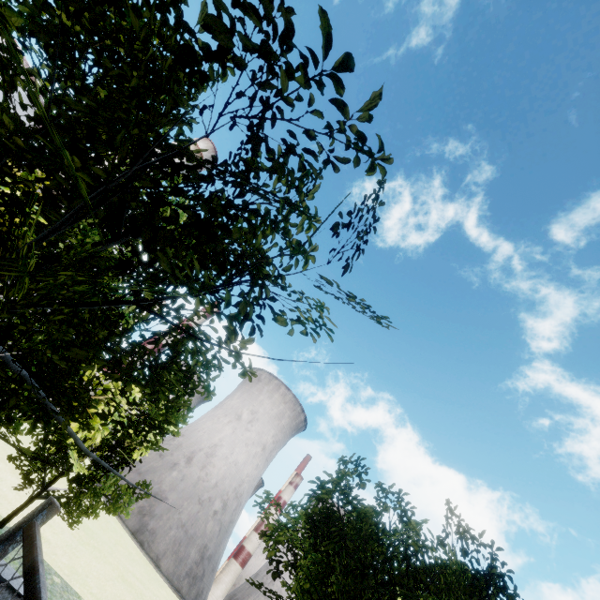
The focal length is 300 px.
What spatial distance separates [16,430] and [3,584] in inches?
209

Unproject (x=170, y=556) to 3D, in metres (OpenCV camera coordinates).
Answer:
(-22.86, 45.14, 52.81)

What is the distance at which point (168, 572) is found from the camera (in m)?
51.6

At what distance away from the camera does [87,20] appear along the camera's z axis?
11.8ft

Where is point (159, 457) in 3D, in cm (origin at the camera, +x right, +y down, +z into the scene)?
(-3045, 3412, 6519)

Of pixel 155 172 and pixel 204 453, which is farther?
pixel 204 453

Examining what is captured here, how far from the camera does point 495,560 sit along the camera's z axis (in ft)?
23.0

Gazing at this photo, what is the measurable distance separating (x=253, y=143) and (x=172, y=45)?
111cm

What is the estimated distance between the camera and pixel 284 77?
7.16ft

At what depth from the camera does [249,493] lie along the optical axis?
73.2 metres

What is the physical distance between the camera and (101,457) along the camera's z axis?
27.7 ft

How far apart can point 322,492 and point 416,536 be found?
3.27 metres

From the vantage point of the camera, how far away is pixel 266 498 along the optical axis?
31.9ft

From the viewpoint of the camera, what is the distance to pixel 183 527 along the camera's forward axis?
186 feet

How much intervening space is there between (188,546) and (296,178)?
72818mm

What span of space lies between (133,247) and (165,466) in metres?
72.4

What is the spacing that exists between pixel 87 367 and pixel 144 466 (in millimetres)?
74468

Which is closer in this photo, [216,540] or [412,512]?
[412,512]

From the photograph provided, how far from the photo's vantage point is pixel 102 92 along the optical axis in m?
4.64

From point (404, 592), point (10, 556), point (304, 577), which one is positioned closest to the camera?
point (404, 592)

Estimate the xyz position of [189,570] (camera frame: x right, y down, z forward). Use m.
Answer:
(-20.06, 49.25, 54.62)

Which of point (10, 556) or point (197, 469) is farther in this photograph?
point (197, 469)

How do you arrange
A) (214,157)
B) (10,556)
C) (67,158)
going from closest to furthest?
(67,158) < (214,157) < (10,556)
